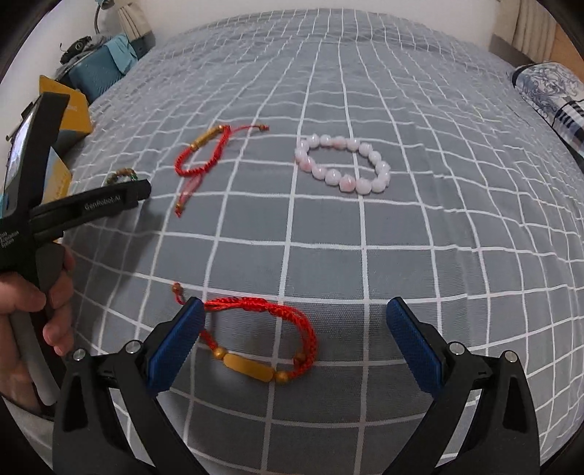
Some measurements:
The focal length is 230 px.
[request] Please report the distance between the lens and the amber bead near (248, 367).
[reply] approx. 10.4 centimeters
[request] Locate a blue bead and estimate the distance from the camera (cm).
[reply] no blue bead visible
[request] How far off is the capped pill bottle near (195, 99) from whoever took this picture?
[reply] not found
